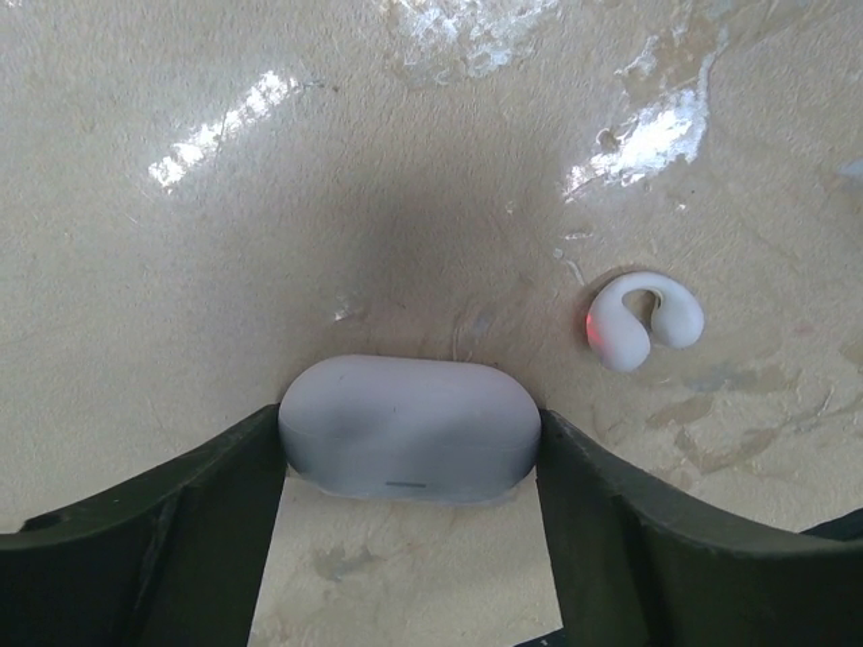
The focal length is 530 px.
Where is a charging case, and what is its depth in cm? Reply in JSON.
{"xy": [372, 427], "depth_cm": 12.4}
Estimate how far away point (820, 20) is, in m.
0.108
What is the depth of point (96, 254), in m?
0.130
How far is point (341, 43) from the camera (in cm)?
11.0
